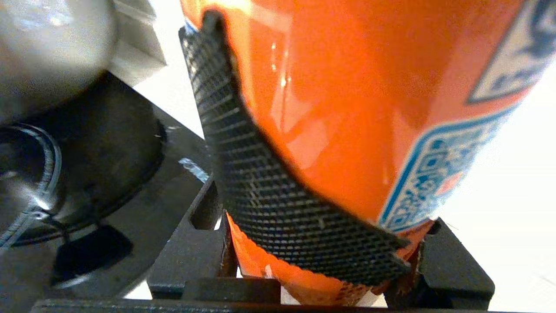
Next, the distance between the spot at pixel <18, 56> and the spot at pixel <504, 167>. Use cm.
33.9
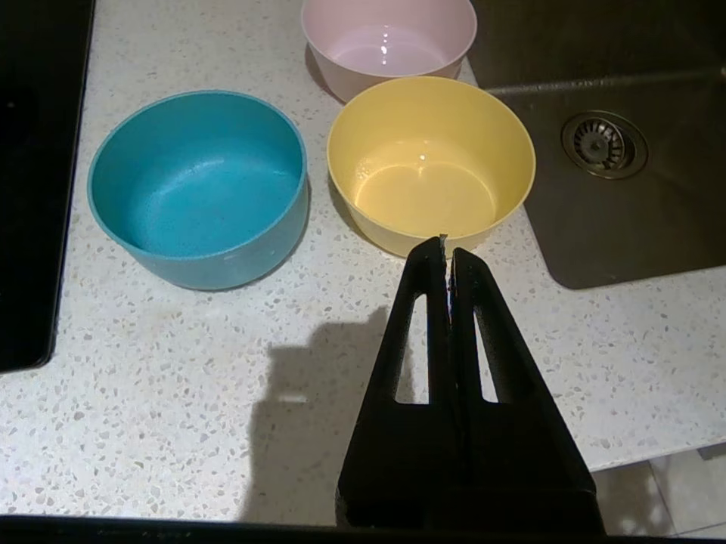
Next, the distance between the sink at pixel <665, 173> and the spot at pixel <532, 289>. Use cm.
46.3
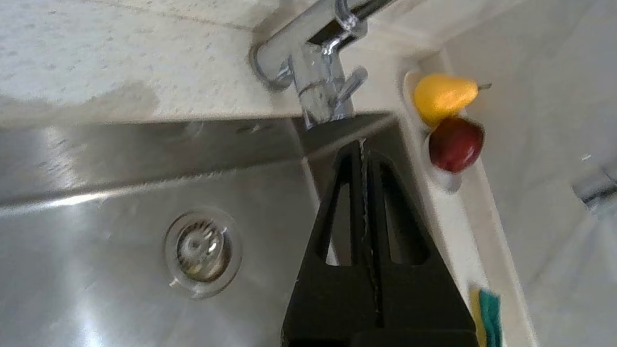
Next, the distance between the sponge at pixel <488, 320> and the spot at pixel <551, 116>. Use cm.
31.7
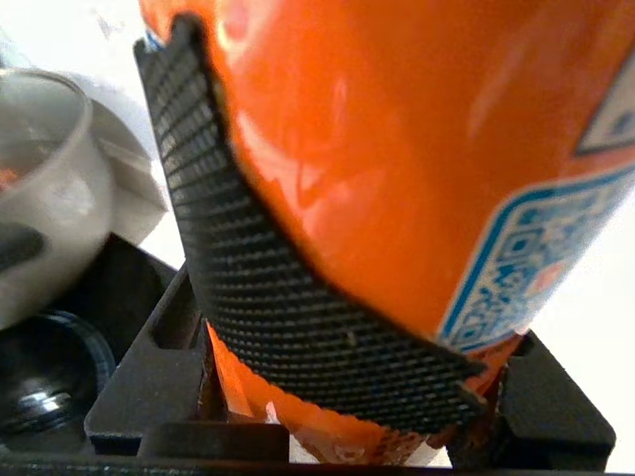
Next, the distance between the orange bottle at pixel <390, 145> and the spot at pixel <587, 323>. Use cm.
30.3
